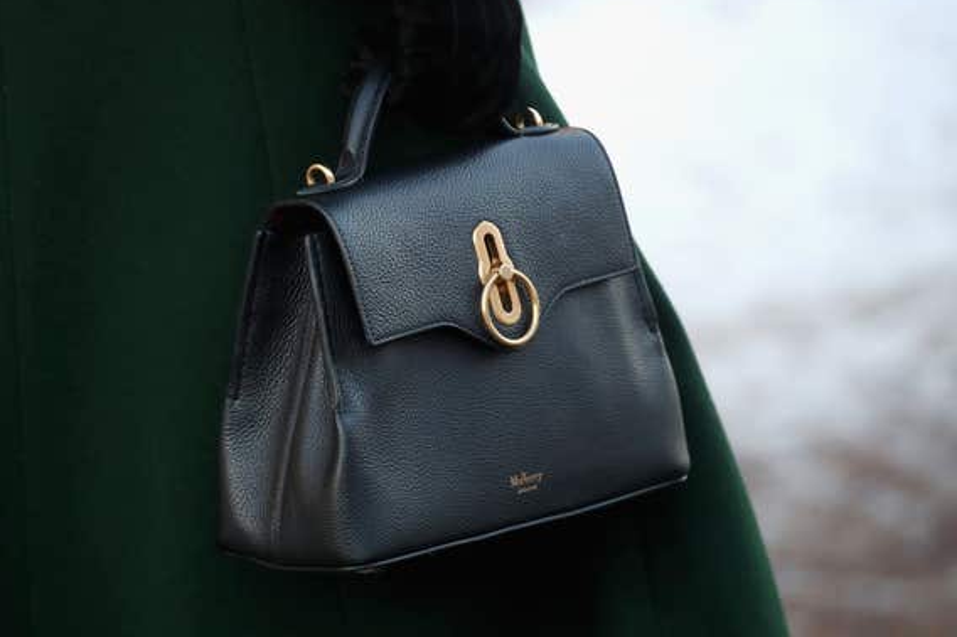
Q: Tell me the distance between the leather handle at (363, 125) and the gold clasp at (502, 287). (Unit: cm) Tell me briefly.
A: Close to 11cm.
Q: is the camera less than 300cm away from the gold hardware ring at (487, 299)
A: yes
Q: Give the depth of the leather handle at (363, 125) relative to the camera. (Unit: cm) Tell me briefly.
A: 129cm.
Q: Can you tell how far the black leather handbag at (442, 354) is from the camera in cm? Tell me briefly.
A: The camera is 127cm from the black leather handbag at (442, 354).
